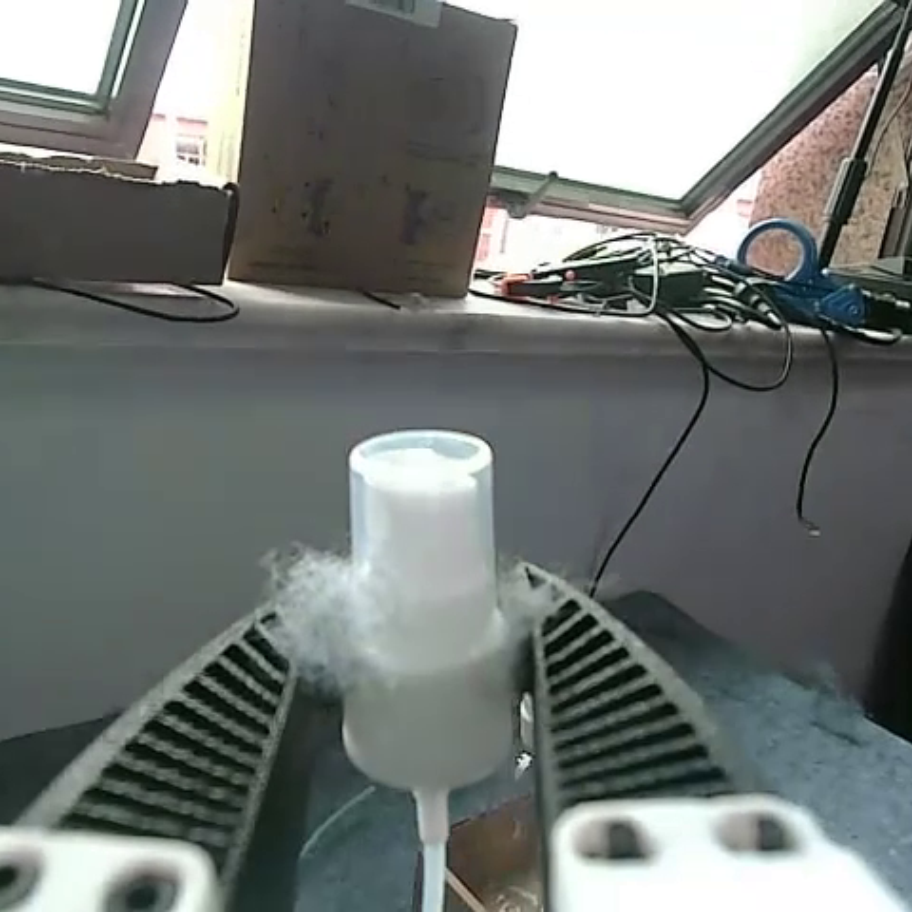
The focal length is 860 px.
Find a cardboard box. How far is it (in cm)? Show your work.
Location: (354, 141)
Opposite edges: (211, 130), (493, 153)
Size in pixels = √((493 − 211)² + (153 − 130)²) = 283 px
Physical size ≈ 19.2 cm
Distance from the camera = focal length × physical size / size in pixels = 860 × 19.2 / 283 = 58.3 cm
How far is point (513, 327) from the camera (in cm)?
59.7
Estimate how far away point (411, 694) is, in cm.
11.6
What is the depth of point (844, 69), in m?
1.318
